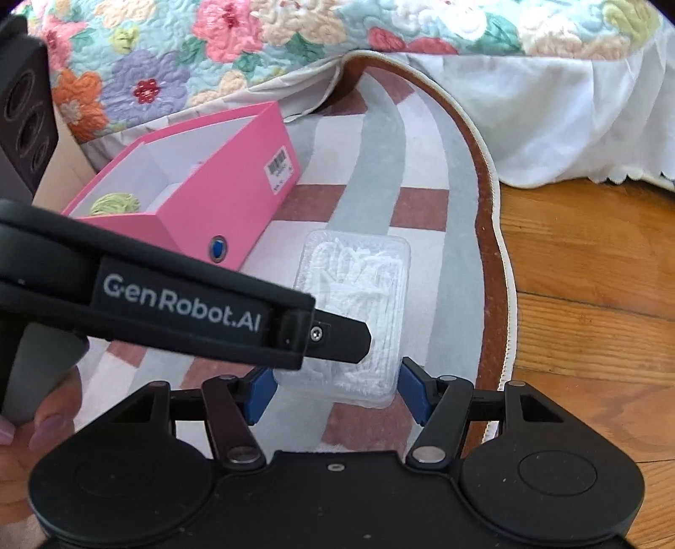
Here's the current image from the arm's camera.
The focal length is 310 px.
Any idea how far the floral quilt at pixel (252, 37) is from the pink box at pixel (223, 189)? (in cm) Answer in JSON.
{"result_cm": 26.8}
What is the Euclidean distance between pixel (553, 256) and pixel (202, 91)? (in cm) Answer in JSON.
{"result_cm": 52.8}
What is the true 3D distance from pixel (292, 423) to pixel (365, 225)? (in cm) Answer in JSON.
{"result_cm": 19.8}
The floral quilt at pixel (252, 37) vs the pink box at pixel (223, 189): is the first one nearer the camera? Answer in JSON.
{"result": false}
